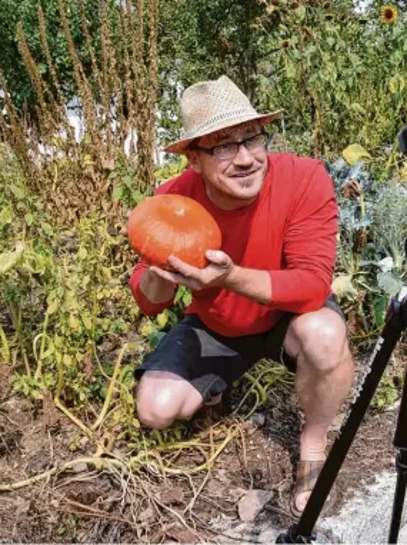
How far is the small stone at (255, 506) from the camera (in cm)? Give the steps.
Endpoints: (267, 490), (241, 520)
True span: about 11.8 cm
Span in pixels = sqrt((267 - 241)^2 + (520 - 490)^2) = 40 px
Focal length: about 640 px
Depth = focal length * true span / span in pixels = 640 * 11.8 / 40 = 188.8 cm
